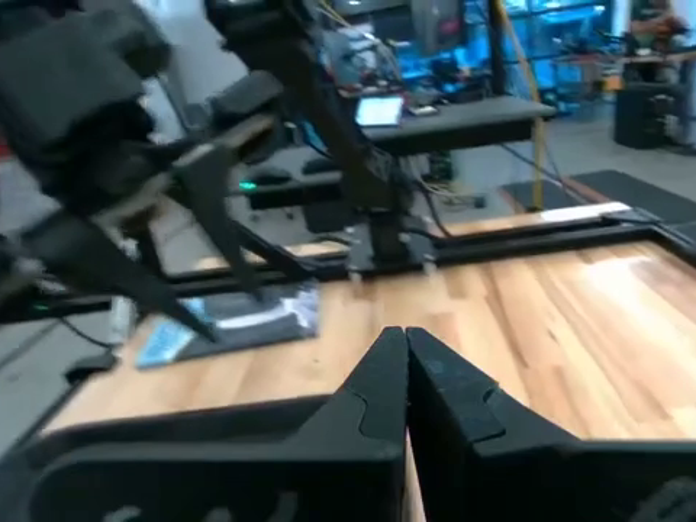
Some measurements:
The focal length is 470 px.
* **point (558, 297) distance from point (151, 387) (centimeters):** 46.5
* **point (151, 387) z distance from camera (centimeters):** 50.5
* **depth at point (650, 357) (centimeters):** 41.2
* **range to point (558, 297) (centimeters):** 53.6
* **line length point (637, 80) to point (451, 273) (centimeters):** 483.9
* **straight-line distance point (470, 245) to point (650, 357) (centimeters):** 30.9
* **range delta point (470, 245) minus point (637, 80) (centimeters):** -365.4
